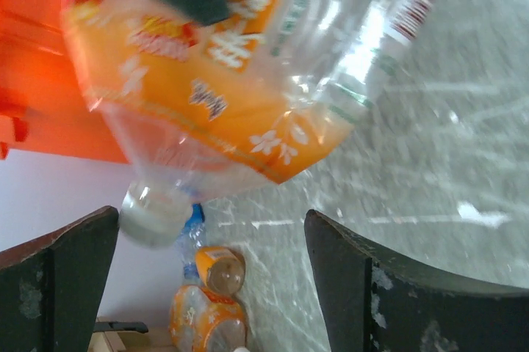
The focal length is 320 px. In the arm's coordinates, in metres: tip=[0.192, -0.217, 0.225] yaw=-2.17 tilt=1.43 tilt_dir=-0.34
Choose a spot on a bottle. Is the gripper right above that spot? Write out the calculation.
Bottle: at (206, 323)
Spot straight below the gripper: (211, 215)
Offset right in the picture ≈ -0.305 m
Offset up in the picture ≈ -0.062 m
Picture right, in the arm's axes = (cos(yaw), sin(yaw)) = (cos(-2.17), sin(-2.17)) = (-0.564, -0.826)
Picture up, in the arm's axes = (-sin(yaw), cos(yaw)) = (0.826, -0.564)
Move = offset right · picture right + offset up · picture up = -0.305 · (-0.564, -0.826) + (-0.062) · (0.826, -0.564) = (0.121, 0.287) m
Goal = tip + move = (0.192, -0.217) + (0.121, 0.287) = (0.313, 0.070) m
Distance to move = √(0.121² + 0.287²) = 0.311 m
Lined up (within 0.02 m)? 0.311 ≥ 0.02, so no
